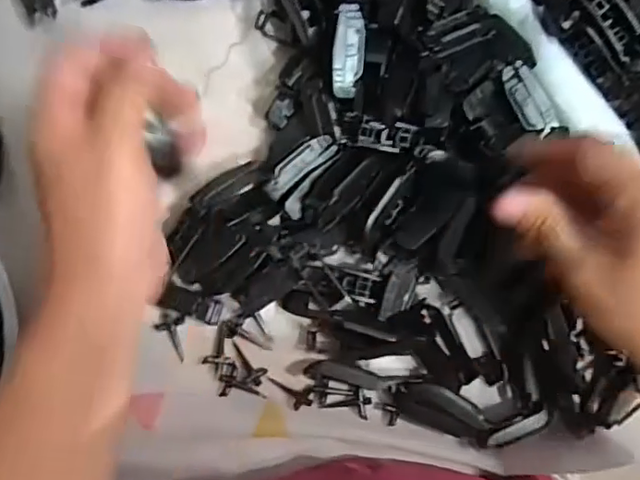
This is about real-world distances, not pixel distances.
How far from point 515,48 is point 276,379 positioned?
9.60 inches

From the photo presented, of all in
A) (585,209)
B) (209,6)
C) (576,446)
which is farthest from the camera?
(209,6)

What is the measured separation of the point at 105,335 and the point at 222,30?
221mm

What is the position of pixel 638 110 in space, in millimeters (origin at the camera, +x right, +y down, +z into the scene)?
(194, -78, 356)

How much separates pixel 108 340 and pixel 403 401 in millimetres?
182

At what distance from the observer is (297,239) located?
0.341 meters

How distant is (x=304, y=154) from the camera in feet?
1.101

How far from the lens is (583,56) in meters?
0.345

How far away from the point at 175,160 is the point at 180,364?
132mm

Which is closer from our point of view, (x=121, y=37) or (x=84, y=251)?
(x=84, y=251)

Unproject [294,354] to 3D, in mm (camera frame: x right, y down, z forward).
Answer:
(-16, 74, 356)

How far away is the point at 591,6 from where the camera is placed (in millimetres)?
335

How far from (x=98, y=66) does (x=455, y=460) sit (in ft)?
0.950

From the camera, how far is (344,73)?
0.335 m

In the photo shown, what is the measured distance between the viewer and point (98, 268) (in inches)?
9.24

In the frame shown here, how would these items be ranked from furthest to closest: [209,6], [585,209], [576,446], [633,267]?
[209,6], [576,446], [585,209], [633,267]

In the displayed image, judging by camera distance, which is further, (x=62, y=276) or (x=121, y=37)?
(x=121, y=37)

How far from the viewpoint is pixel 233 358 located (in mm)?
351

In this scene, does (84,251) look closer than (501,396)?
Yes

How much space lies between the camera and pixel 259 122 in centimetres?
37.2

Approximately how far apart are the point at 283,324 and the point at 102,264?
0.147m

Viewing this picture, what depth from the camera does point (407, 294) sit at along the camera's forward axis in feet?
1.129

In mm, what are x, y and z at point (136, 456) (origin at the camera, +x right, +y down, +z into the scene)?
(-107, 127, 320)
